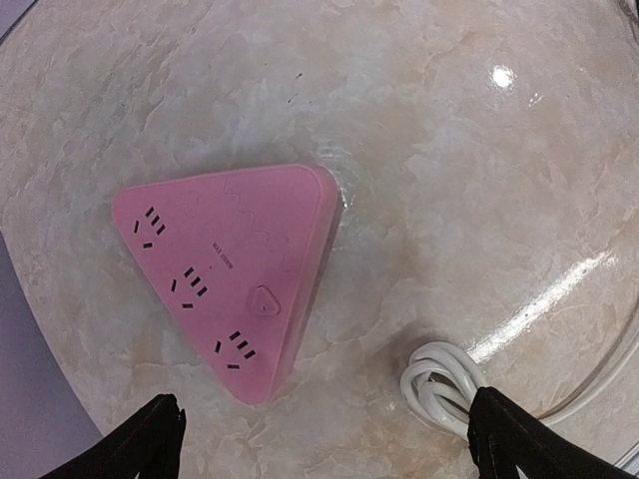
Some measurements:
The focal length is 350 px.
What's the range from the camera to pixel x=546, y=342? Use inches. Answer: approximately 7.6 in
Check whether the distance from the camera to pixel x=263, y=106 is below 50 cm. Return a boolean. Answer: true
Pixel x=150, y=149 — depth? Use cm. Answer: approximately 21.9 cm
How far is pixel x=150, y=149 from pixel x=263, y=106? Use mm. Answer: approximately 84 mm
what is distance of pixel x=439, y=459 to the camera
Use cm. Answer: approximately 20.0 cm
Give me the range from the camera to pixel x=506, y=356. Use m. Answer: approximately 0.196 m
